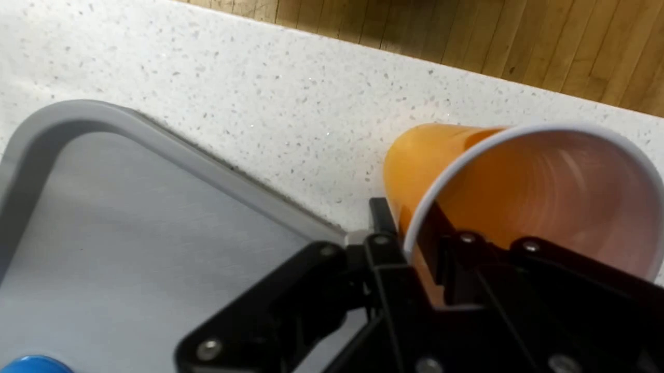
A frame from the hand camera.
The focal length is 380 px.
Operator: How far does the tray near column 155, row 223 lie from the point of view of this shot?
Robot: That's 250 mm.
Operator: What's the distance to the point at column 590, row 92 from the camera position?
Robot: Roughly 1047 mm from the viewpoint.
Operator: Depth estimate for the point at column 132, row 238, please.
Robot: Roughly 253 mm.
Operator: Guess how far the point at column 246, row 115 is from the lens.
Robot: Its depth is about 233 mm.
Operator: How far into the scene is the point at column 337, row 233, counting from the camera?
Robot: Estimated at 240 mm.
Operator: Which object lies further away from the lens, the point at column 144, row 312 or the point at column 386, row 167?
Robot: The point at column 144, row 312, it's more distant.
